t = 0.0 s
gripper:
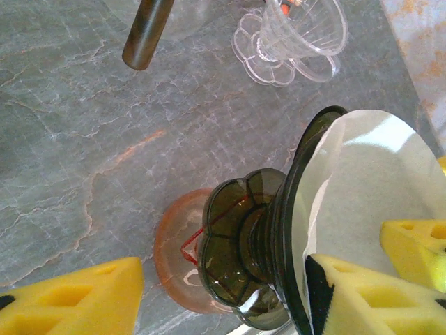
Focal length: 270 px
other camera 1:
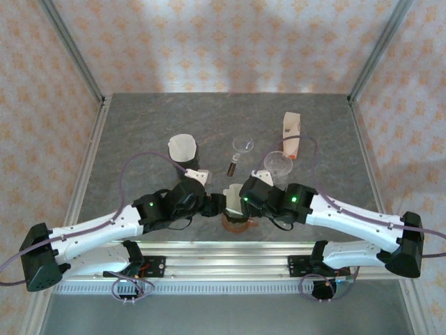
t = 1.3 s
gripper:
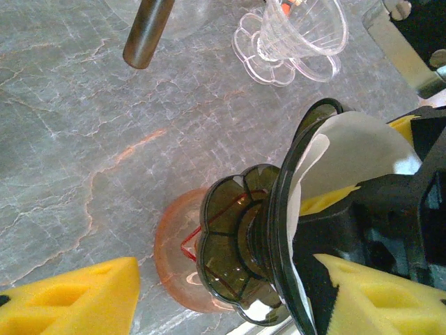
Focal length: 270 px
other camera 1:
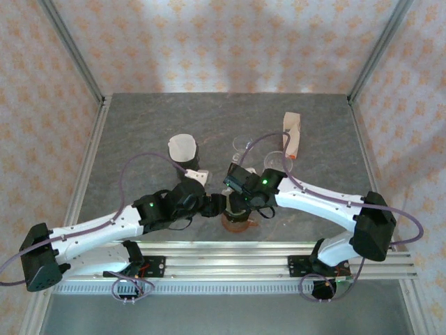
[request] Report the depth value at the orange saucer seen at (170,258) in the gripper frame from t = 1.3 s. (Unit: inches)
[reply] 9 inches
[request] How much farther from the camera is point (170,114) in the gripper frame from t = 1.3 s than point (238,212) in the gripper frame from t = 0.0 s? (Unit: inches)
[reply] 4 inches
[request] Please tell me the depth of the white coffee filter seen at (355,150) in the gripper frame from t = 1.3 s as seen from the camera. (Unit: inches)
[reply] 5 inches
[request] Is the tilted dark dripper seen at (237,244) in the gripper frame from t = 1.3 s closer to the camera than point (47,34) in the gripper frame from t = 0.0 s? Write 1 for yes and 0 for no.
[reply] 1
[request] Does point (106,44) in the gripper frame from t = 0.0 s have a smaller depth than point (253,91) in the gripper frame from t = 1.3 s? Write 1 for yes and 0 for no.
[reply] 1
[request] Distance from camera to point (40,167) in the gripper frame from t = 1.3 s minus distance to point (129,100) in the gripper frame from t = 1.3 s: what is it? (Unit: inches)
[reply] -2 inches
